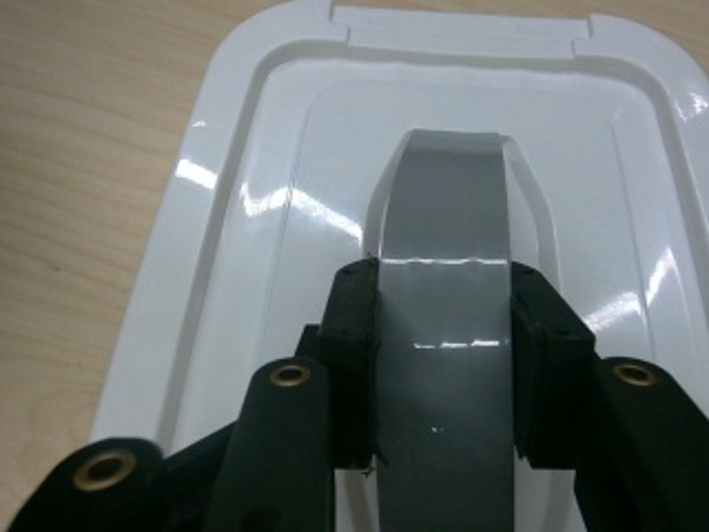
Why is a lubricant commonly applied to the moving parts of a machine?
A lubricant reduces friction and wear between the moving parts.
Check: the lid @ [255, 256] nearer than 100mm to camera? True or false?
false
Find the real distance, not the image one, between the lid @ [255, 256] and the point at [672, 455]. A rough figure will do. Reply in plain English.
The distance separating the lid @ [255, 256] and the point at [672, 455] is roughly 141mm.
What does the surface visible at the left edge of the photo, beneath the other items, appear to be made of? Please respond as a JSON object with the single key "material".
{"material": "wood or wood-effect laminate"}
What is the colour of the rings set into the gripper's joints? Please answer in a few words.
Brass or gold
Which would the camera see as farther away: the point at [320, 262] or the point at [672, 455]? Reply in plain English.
When the point at [320, 262] and the point at [672, 455] are compared by camera distance, the farther is the point at [320, 262].
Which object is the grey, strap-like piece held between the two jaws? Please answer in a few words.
Apparently a handle
